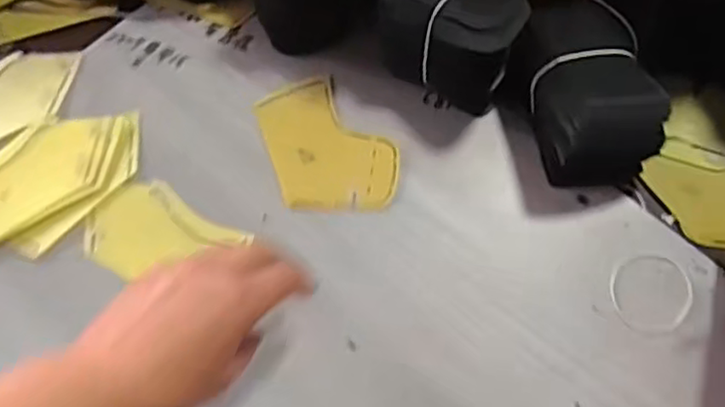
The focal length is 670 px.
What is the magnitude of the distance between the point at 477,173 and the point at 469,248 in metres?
0.062

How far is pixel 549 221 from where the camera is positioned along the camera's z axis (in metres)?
0.509

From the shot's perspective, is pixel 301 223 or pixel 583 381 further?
pixel 301 223

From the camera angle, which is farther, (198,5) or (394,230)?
(198,5)

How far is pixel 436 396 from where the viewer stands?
0.473 m

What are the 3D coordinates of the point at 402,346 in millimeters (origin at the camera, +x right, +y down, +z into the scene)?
(29, 103, 484)

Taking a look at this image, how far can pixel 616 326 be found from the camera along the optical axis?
47.8 cm

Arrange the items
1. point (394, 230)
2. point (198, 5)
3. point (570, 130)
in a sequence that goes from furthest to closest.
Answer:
point (198, 5), point (394, 230), point (570, 130)

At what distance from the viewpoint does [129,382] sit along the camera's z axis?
1.075ft

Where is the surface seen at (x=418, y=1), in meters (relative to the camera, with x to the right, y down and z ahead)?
(0.040, -0.145, 0.472)

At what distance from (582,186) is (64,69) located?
44.0cm

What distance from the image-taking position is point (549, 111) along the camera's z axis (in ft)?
1.573

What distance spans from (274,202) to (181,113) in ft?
0.365

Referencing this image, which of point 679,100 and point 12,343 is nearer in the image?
point 12,343

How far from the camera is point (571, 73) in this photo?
0.453m

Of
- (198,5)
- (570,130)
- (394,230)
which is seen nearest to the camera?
(570,130)

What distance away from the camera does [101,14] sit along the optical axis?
23.51 inches

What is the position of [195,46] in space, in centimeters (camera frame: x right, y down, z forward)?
(-14.4, -13.6, 58.1)

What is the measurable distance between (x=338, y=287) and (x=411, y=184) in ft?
0.326

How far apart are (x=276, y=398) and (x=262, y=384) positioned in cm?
1.4

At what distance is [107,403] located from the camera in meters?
0.323

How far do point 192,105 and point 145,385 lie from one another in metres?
0.281

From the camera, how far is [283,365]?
0.481m
